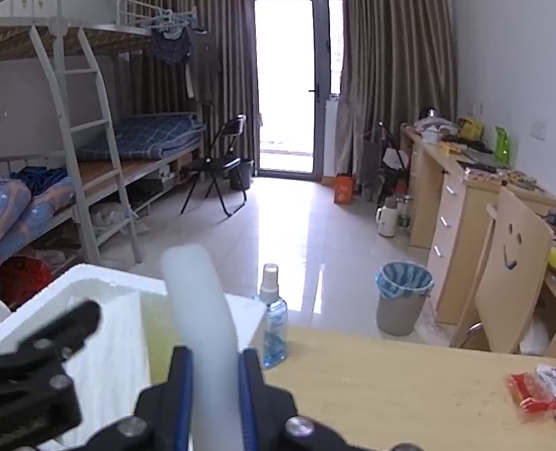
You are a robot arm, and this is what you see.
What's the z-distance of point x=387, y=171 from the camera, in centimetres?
276.2 cm

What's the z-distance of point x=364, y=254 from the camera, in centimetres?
224.7 cm

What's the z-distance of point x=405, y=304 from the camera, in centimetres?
143.6 cm

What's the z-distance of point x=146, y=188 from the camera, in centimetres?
284.6 cm

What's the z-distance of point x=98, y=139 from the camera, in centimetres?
293.5 cm

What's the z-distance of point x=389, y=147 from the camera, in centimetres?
273.5 cm

